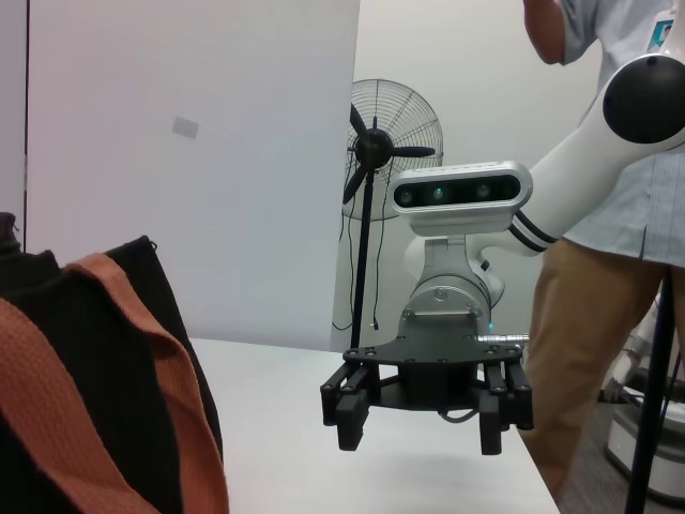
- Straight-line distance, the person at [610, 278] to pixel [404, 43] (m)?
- Roughly 1.38 m in a straight line.
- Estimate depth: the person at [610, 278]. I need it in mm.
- It's 1004 mm away.
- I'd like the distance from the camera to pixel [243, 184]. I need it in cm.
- Around 85 cm.
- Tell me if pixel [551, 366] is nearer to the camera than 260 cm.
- yep
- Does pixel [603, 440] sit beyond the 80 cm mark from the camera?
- yep
